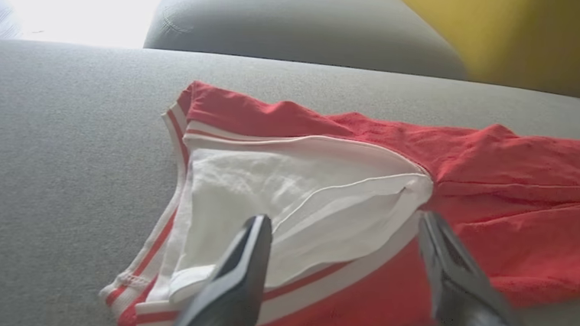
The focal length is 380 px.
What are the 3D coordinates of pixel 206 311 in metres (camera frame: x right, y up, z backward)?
(-0.015, -0.028, -0.072)

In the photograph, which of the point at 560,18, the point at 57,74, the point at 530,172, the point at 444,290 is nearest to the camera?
the point at 444,290

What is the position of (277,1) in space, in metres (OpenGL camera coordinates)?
(-0.021, 0.280, -0.649)

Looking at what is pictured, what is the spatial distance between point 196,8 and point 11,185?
453mm

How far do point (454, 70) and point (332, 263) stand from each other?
0.603 m

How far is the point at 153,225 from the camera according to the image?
0.211m

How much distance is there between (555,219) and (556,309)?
6.3cm

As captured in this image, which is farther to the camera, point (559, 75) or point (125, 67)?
point (559, 75)

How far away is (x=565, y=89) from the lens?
24.97 inches

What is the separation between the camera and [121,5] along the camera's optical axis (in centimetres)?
148.2

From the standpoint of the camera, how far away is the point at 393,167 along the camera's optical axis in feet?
0.726

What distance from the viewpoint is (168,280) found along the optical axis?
0.558 feet

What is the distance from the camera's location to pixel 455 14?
73.3cm

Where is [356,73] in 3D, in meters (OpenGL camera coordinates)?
(0.075, 0.101, -0.414)

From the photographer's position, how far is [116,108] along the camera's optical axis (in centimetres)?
29.8

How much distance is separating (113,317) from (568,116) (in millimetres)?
501

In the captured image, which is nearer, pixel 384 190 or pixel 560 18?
pixel 384 190

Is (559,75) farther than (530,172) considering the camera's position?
Yes

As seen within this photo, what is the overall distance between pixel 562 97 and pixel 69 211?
593mm

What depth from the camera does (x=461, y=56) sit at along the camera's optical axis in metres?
0.706

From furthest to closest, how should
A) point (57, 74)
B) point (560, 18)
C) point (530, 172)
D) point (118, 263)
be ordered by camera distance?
point (560, 18) → point (57, 74) → point (530, 172) → point (118, 263)

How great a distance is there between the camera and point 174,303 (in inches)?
6.09

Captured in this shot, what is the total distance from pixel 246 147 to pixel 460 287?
0.183m
